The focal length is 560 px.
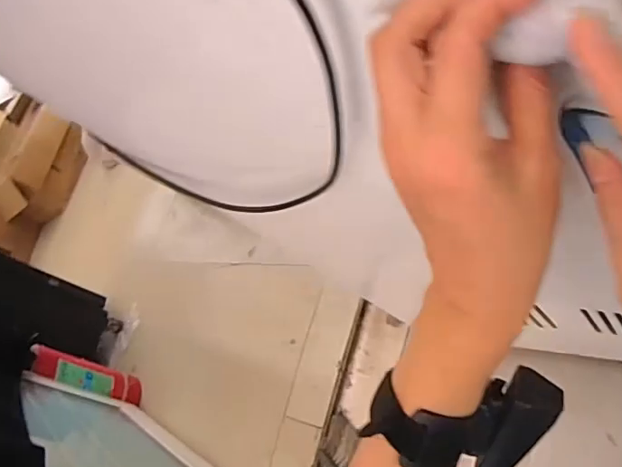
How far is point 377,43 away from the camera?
0.202 m

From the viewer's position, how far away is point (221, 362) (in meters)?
1.388

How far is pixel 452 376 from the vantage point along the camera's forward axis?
9.60 inches

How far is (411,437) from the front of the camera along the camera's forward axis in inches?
9.90

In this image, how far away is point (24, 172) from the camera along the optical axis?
8.110 feet

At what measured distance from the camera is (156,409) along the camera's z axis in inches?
59.71
